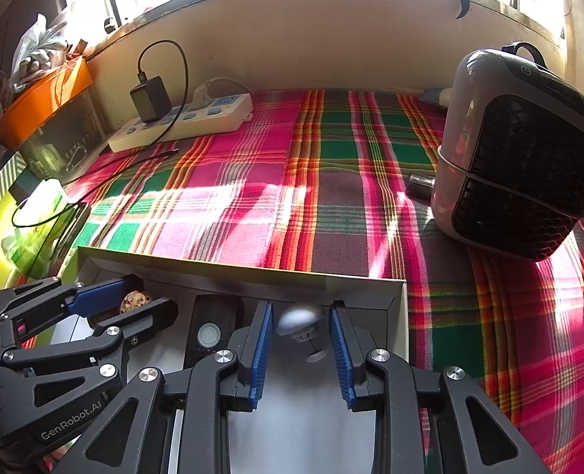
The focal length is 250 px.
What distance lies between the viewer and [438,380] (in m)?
0.063

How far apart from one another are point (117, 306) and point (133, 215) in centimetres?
11.4

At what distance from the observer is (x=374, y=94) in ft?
1.072

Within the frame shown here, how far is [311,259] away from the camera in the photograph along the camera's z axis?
0.162m

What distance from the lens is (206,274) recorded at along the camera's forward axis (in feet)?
0.439

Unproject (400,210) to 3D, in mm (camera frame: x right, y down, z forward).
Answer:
(81, -20, 176)

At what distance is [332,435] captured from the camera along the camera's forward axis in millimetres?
95

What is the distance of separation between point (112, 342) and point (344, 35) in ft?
1.387

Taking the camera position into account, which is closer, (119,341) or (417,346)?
(119,341)

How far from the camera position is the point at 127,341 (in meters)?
0.093

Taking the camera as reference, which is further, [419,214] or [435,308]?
[419,214]

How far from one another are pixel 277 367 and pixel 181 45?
47.0cm

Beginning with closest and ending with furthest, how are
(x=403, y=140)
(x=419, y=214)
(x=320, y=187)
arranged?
(x=419, y=214) → (x=320, y=187) → (x=403, y=140)

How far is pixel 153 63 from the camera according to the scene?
32.4cm

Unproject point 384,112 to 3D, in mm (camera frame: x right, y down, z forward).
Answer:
(121, -167, 288)

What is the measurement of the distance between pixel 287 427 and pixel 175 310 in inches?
3.61

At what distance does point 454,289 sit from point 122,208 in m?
0.312

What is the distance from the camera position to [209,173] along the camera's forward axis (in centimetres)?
23.6

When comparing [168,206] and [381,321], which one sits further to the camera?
[168,206]

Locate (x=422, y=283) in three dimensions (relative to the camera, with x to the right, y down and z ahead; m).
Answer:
(0.082, 0.029, 0.141)

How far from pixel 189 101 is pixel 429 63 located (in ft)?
1.334

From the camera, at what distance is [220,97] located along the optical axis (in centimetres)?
31.9

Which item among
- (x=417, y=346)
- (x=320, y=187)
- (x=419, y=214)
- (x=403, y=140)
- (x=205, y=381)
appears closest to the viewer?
(x=205, y=381)
